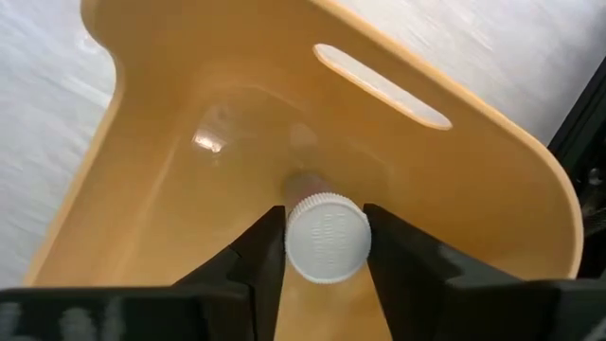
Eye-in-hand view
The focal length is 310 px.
Query: Estimate how far from the lens point (243, 53) is. Tell me briefly.
Result: About 11.4 centimeters.
Query: Measure the white cap at (326, 238) to point (30, 51), straight line. Tell me briefly.
Result: Close to 15.2 centimeters.
Query: In this picture, how far from the camera is the white cap at (326, 238)? Tell me briefly.
Result: Around 8.9 centimeters.
Query: What's the z-distance of point (139, 328) from the camera? Answer in a sentence.
Result: Its depth is about 3.6 centimeters.
Query: Point (287, 63) closer than point (320, 13)?
Result: No.
Query: Under 7 centimeters from the camera, point (30, 51)?
Result: No.
Query: So how far away from us is point (240, 252) in this picture? Tell me briefly.
Result: 7.0 centimeters.
